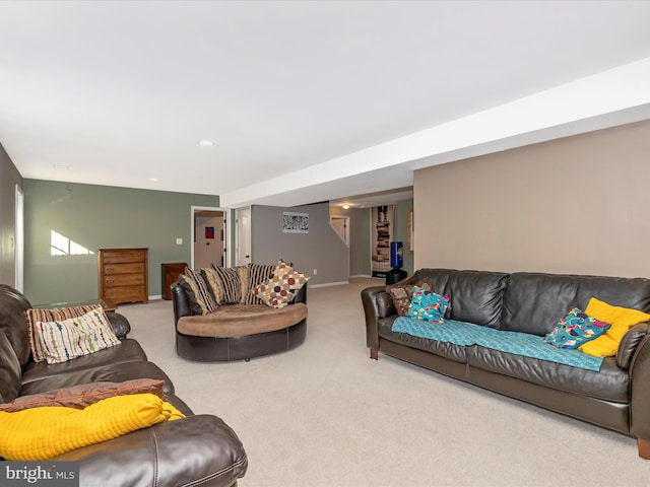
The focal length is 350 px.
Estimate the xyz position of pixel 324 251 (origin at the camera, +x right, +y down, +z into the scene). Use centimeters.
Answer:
(-1, 20, 896)

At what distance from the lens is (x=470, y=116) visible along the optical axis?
3109 millimetres

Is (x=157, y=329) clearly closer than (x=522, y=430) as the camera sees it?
No

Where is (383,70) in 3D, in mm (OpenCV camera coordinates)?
(386, -1145, 2281)

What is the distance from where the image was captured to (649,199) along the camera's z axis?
274 cm

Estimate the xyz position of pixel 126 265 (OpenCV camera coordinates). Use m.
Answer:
(-3.74, 0.41, 6.51)

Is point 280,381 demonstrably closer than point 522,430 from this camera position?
No

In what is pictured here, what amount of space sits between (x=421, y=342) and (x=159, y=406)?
250cm

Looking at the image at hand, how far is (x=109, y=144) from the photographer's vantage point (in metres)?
3.93

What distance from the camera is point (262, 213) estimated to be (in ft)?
25.5

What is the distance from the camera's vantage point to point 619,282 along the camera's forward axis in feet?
8.57

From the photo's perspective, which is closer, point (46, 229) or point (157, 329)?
point (157, 329)

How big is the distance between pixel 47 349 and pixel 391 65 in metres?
2.92

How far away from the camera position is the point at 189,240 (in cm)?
769

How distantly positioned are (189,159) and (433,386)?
13.1ft

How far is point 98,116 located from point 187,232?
190 inches

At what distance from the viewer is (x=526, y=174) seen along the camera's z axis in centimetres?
353

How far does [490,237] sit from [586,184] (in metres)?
1.02

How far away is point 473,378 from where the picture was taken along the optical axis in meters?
2.71

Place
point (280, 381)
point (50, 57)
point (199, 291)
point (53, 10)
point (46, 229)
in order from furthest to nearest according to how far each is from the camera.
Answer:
point (46, 229)
point (199, 291)
point (280, 381)
point (50, 57)
point (53, 10)

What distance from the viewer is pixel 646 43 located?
2.01 metres

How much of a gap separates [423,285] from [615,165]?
1936 millimetres

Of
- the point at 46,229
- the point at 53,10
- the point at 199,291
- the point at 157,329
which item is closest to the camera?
the point at 53,10
